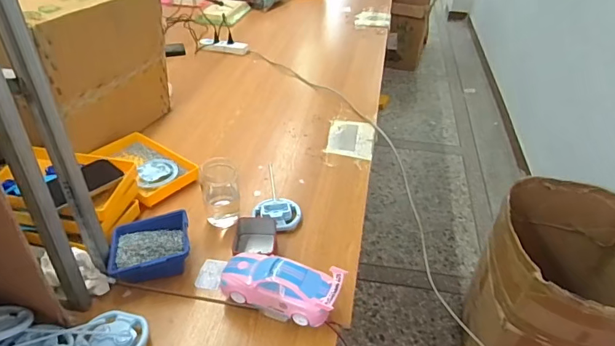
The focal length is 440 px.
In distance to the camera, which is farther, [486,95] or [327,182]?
[486,95]

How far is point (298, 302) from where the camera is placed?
685 mm

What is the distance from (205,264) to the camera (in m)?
0.822

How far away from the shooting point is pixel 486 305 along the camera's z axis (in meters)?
1.202

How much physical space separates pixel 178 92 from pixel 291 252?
0.737 metres

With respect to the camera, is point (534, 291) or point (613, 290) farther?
point (613, 290)

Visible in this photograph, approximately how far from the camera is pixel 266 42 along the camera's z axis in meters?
1.635

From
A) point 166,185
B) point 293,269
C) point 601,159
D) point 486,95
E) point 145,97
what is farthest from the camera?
point 486,95

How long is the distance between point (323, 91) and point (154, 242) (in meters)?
0.740

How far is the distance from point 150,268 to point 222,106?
64.1 centimetres

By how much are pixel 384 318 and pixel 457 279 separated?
13.06 inches

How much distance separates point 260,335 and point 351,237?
0.868 feet

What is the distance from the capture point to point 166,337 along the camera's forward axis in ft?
2.364

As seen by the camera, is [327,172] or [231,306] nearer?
[231,306]

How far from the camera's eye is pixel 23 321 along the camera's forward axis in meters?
0.671

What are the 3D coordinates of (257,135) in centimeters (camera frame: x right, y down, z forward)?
(-13.2, -9.9, 116.7)

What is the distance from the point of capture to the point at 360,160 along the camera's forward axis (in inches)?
42.04

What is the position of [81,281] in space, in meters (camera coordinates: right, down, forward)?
(-0.376, 0.180, 0.729)

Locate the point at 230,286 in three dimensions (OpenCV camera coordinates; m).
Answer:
(-0.126, 0.187, 0.724)

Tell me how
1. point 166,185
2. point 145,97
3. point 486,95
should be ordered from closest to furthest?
point 166,185, point 145,97, point 486,95

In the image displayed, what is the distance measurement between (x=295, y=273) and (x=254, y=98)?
744mm

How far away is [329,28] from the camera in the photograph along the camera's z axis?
9.294 feet

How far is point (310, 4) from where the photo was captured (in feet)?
6.651
